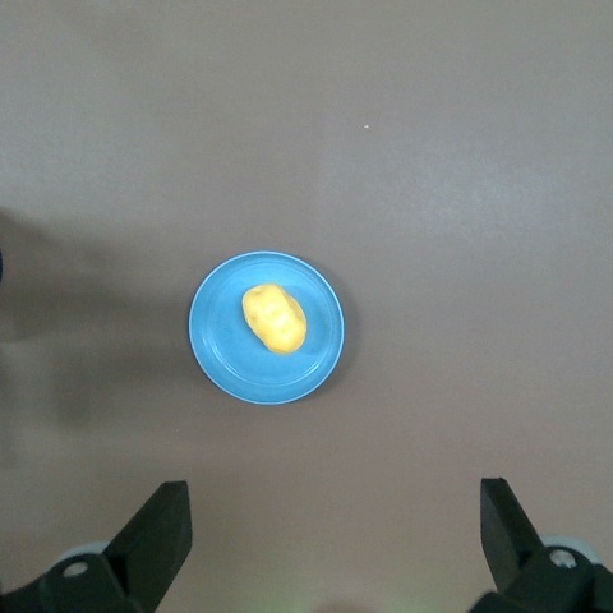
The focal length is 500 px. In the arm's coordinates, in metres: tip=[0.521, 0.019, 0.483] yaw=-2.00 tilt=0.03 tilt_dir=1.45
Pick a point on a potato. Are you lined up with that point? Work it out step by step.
Potato: pixel (276, 318)
Spot straight below the gripper: (368, 307)
Error right in the picture: about -0.109 m
Error up in the picture: about -0.006 m
Picture right, in the arm's axes = (cos(yaw), sin(yaw)) = (cos(-2.00), sin(-2.00)) = (-0.416, -0.909)
Picture up, in the arm's axes = (-sin(yaw), cos(yaw)) = (0.909, -0.416)
Move = error right * picture right + error up * picture up = -0.109 * (-0.416, -0.909) + (-0.006) * (0.909, -0.416) = (0.040, 0.102) m
Goal = tip + move = (0.521, 0.019) + (0.040, 0.102) = (0.561, 0.121) m
Distance to move = sqrt(0.040^2 + 0.102^2) = 0.110 m
Lined up (within 0.02 m)? 0.110 >= 0.02, so no
